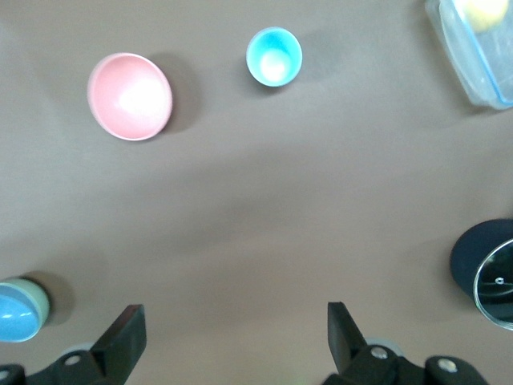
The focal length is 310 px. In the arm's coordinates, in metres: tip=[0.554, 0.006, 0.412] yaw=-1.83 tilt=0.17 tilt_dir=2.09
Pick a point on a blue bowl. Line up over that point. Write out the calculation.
Blue bowl: pixel (273, 54)
Going straight down, the gripper lands at: (277, 173)
Error right in the picture ≈ -0.006 m
Error up in the picture ≈ 0.200 m
Picture right, in the arm's axes = (cos(yaw), sin(yaw)) = (cos(-1.83), sin(-1.83)) = (-0.256, -0.967)
Picture up, in the arm's axes = (-sin(yaw), cos(yaw)) = (0.967, -0.256)
Move = error right × picture right + error up × picture up = -0.006 × (-0.256, -0.967) + 0.200 × (0.967, -0.256) = (0.195, -0.045) m
Target = tip + move = (0.554, 0.006) + (0.195, -0.045) = (0.749, -0.039) m
Length of the move = √(0.195² + (-0.045)²) = 0.200 m
Lined up before moving (within 0.02 m)? 0.200 ≥ 0.02, so no
